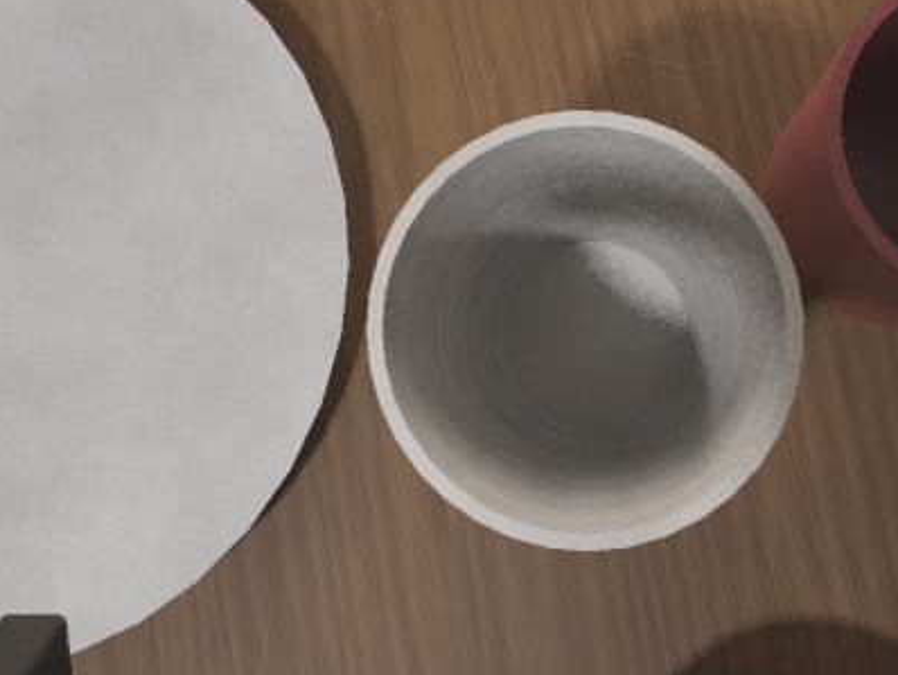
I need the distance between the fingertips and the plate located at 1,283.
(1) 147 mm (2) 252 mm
2

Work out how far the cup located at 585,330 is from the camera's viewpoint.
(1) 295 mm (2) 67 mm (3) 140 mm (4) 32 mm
1

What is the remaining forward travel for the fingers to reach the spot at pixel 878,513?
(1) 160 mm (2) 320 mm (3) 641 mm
1

